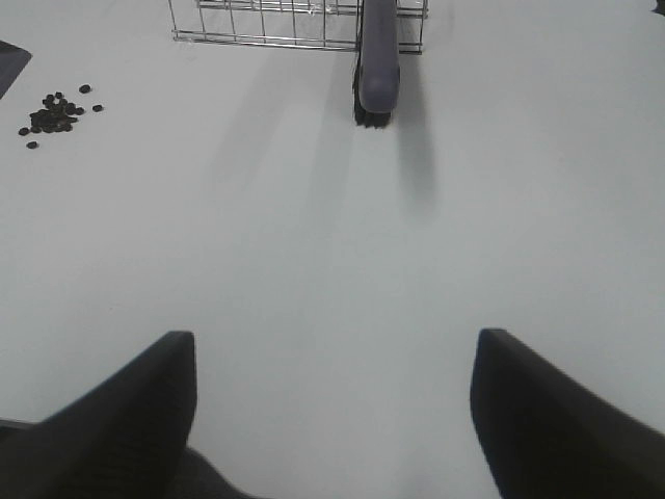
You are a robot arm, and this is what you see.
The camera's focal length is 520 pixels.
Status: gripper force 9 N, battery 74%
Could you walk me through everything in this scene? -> A mostly bare, pale tabletop fills the view, with a metal wire rack at the top edge and a brush with a dark handle and black bristles in front of it. A small group of dark, bean-like pieces lies near the upper left, next to the corner of a dark object. Two dark gripper fingers reach in from the bottom.
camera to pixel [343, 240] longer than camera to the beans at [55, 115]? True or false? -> False
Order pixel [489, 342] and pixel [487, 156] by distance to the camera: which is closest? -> Pixel [489, 342]
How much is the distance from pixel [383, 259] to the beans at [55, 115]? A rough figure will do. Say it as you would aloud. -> Thirty-six centimetres
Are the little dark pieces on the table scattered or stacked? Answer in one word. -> Scattered
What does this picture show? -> It shows a robot's or hand-held gripper's view of a white table with a brush, a wire rack and some small dark bean-like pieces.
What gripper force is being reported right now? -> The reported gripper force is 9 N.
